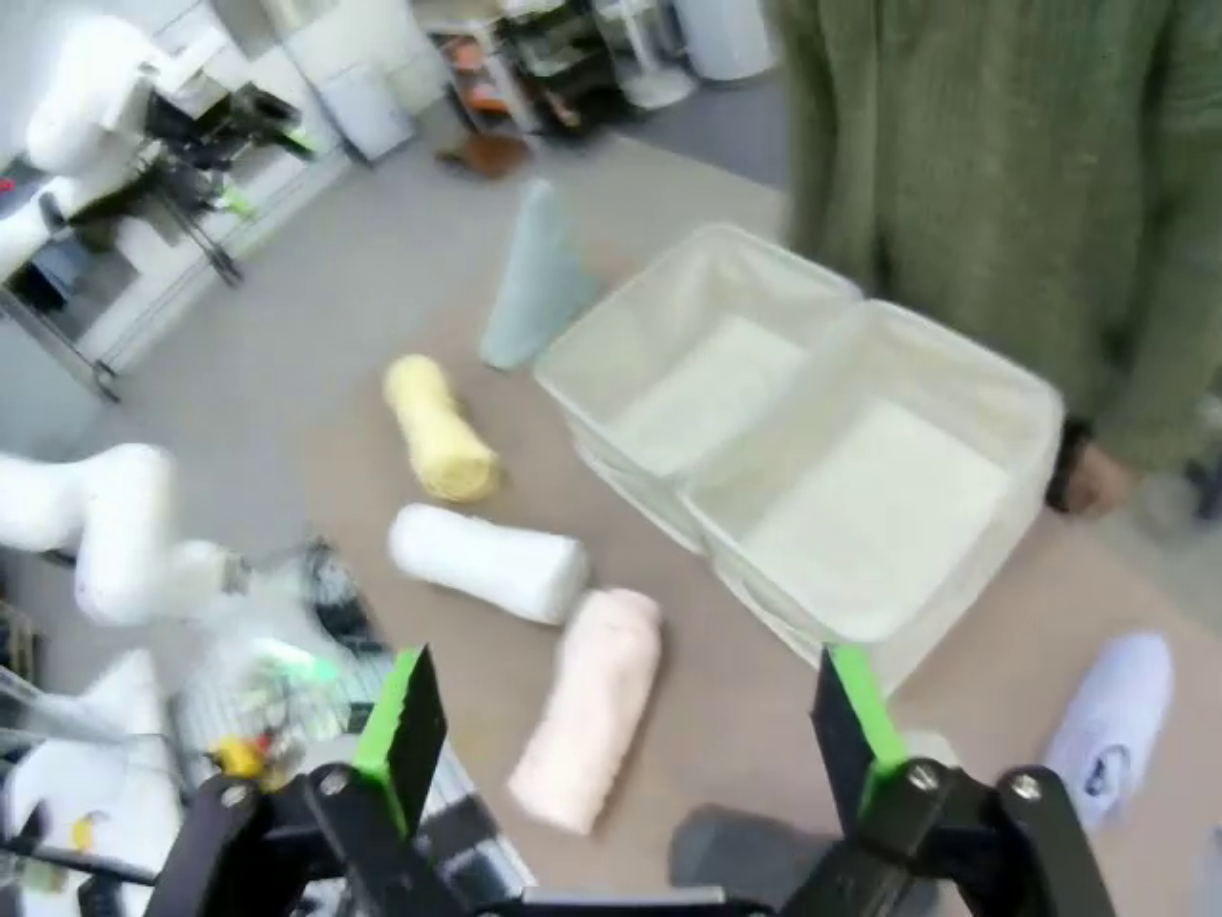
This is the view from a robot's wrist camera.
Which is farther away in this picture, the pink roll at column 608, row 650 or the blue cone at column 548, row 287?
blue cone
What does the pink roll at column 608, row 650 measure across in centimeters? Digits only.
8.1
